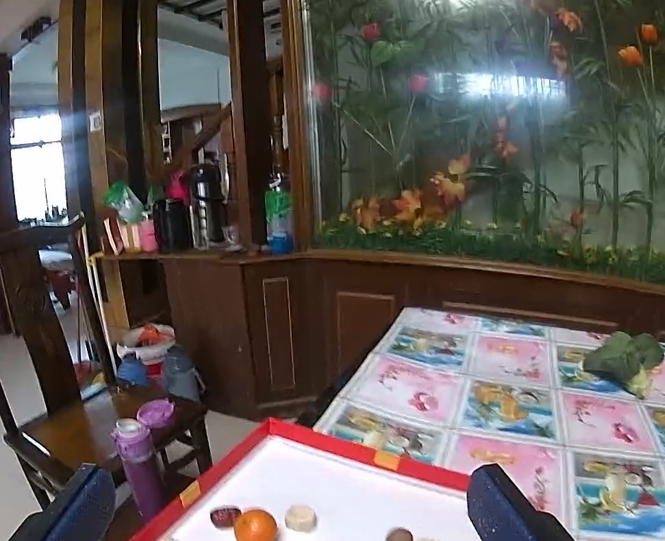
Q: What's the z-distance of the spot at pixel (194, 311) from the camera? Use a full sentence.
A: The z-distance from the camera to the spot at pixel (194, 311) is 175.3 centimeters.
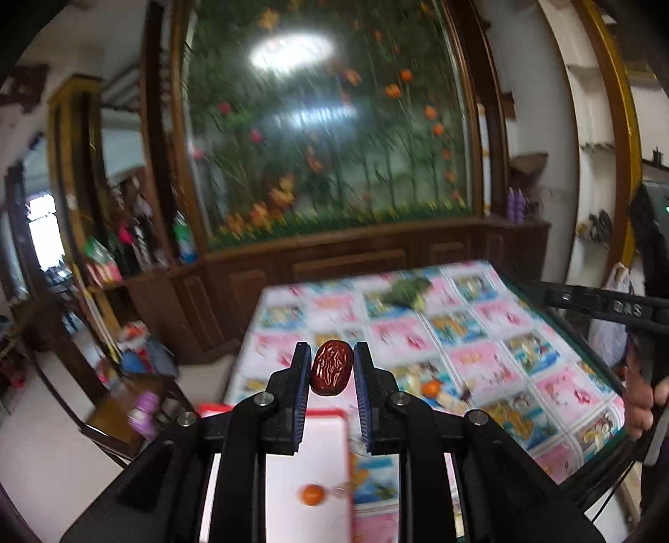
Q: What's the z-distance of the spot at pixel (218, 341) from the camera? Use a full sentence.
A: The z-distance from the camera to the spot at pixel (218, 341) is 167.3 centimeters.
